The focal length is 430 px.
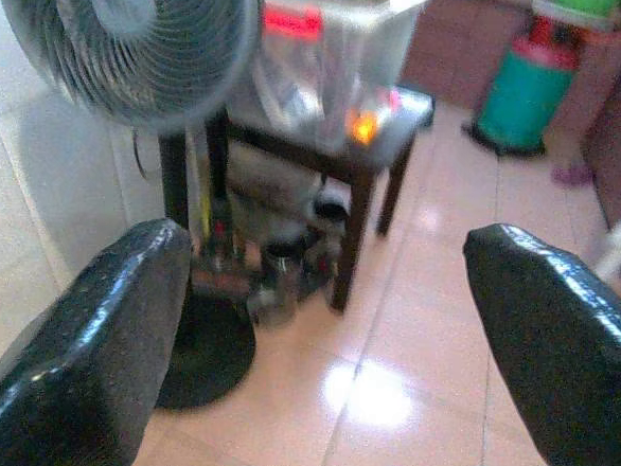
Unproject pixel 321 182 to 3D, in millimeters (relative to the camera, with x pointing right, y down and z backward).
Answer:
(28, -131, -1117)

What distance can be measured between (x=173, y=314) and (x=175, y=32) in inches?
15.94

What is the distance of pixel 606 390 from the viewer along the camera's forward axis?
0.061 m

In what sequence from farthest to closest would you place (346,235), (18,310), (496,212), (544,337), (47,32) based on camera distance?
(496,212)
(346,235)
(18,310)
(47,32)
(544,337)

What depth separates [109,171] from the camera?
0.787 metres

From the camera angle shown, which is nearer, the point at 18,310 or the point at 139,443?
the point at 139,443

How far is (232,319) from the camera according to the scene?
94.9cm

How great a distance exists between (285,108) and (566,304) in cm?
73.7

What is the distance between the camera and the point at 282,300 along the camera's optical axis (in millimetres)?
920

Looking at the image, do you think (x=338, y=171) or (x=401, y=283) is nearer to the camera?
(x=338, y=171)

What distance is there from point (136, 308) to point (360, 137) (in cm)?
77.7

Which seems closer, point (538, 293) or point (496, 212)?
point (538, 293)

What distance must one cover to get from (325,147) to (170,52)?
38.8 cm

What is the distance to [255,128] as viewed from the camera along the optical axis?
2.704 ft

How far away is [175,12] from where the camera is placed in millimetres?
411

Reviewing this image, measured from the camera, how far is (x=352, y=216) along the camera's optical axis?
853 mm

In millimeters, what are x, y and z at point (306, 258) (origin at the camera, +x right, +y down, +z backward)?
(-8, 56, -932)

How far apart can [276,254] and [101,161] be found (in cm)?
37.3

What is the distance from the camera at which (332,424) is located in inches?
32.50

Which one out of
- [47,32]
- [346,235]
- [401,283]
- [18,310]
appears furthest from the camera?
[401,283]

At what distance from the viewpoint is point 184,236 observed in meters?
0.101

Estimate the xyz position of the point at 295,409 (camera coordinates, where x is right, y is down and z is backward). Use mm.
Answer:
(-30, 343, -838)

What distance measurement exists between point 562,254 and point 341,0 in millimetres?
704
